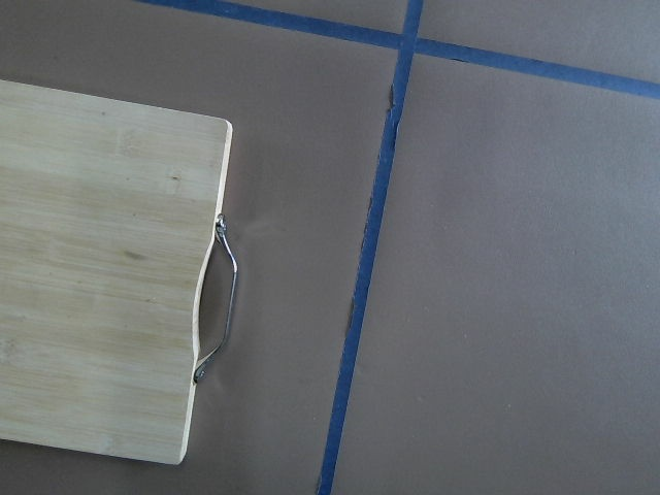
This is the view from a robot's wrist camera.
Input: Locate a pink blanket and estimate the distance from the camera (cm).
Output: I can't see the pink blanket here.
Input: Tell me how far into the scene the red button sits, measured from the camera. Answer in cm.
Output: I can't find the red button in this picture.
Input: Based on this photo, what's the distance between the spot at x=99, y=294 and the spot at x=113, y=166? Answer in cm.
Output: approximately 8.6 centimetres
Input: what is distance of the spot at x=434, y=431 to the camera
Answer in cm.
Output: approximately 34.9 centimetres
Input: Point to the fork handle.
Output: I don't see the fork handle anywhere in the frame.
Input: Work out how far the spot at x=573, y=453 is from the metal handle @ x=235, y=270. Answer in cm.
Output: approximately 28.3 centimetres
